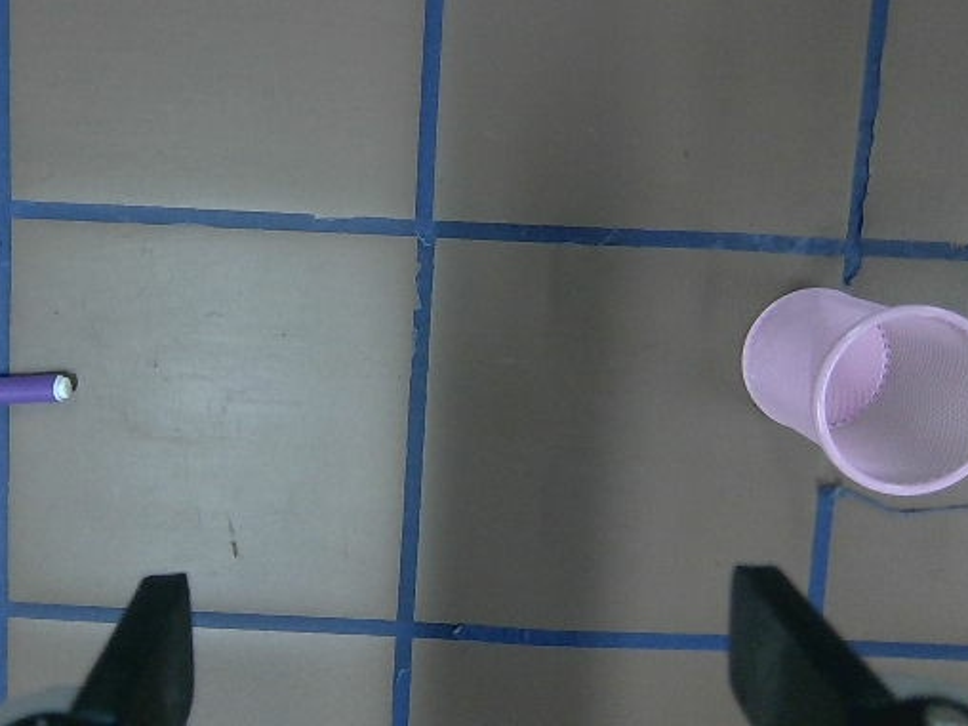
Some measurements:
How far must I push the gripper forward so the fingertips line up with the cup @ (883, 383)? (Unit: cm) 33.5
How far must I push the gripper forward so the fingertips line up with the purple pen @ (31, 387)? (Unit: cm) 33.6
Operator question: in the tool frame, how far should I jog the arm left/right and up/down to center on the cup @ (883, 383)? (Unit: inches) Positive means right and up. [10.6, -1.6]
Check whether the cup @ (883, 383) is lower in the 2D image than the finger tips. no
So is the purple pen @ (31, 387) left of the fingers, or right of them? left
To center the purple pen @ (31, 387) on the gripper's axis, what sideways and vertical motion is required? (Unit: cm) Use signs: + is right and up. [-21.3, -4.4]
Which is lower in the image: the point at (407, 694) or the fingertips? the point at (407, 694)
